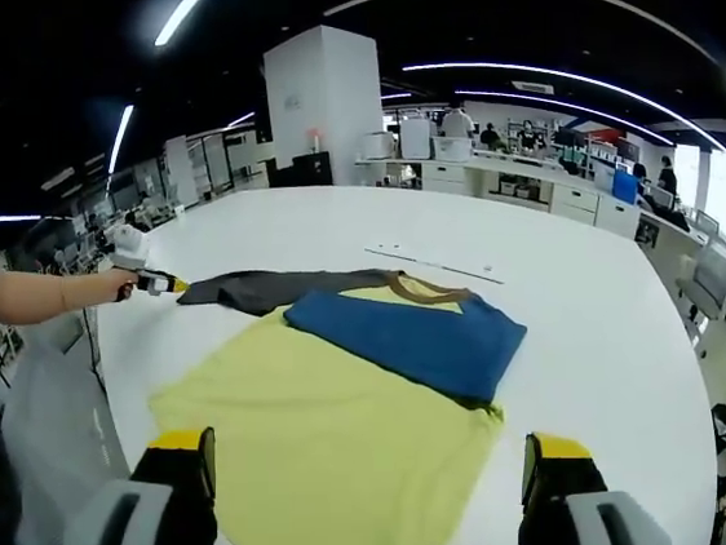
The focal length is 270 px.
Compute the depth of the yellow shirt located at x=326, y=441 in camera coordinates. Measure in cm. 21.4 centimeters.
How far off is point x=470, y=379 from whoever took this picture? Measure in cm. 25.4 centimeters.
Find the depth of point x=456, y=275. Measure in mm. 464 millimeters.
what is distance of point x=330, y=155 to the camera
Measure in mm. 2691 millimeters.
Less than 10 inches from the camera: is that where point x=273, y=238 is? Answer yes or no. No.
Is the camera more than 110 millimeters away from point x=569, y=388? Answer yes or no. Yes.
